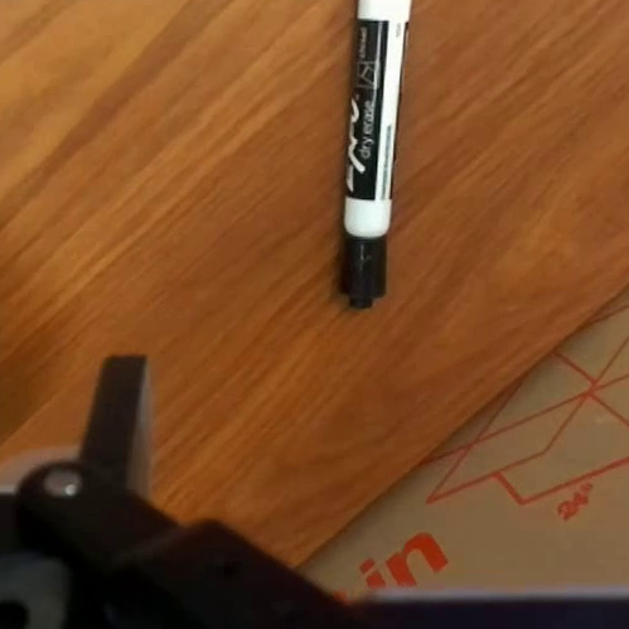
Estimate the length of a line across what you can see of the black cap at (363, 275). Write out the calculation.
True size ≈ 2.7 cm
Edge pixels: (363, 237), (363, 308)
Apparent size = 308 - 237 = 71 px
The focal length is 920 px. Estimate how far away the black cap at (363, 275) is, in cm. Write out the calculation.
Distance = focal length × true size / apparent size = 920 × 2.7 / 71 = 35.0 cm
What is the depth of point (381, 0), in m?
0.323
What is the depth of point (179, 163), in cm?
34.3
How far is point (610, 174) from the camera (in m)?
0.366
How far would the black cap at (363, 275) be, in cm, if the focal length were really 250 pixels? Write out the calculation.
Distance = focal length × true size / apparent size = 250 × 2.7 / 71 = 9.5 cm
